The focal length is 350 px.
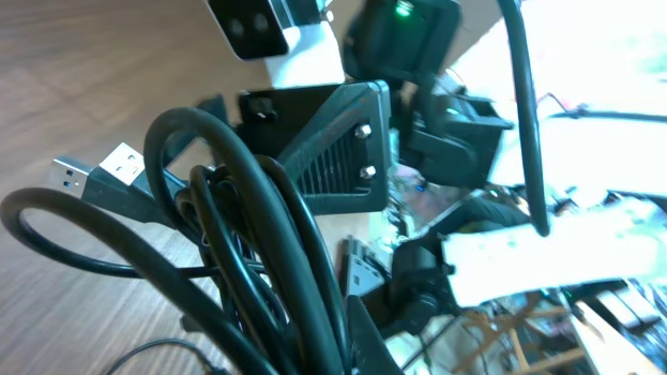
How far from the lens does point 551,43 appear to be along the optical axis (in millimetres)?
2133

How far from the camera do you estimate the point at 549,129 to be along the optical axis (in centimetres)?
26.3

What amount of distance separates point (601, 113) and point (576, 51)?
2.379 meters

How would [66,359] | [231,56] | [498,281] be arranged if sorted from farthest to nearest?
[231,56]
[498,281]
[66,359]

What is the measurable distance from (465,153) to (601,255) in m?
0.178

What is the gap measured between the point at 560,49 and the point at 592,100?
38.9cm

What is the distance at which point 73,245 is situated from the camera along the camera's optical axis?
29.1cm

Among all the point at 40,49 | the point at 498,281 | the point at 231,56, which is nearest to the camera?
the point at 498,281

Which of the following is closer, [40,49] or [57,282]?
[57,282]

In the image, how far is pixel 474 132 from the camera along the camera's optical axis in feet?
0.799

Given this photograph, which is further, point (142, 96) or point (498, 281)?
point (142, 96)

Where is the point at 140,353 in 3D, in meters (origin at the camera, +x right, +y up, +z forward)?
(-0.156, -0.134, 0.278)

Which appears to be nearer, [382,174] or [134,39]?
[382,174]

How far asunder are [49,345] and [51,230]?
0.094 m

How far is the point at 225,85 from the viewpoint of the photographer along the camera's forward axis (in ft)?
1.964

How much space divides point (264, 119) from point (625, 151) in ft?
0.897

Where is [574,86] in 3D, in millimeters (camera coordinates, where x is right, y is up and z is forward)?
(1538, 646, 2192)

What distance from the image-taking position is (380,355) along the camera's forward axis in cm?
6.2

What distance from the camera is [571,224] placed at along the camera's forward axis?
0.318 meters

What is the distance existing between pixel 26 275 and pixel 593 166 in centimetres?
44.3

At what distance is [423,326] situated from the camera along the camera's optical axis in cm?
36.7

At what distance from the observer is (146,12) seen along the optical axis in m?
0.567

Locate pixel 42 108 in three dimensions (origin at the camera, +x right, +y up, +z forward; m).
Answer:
(-0.292, 0.079, 0.346)
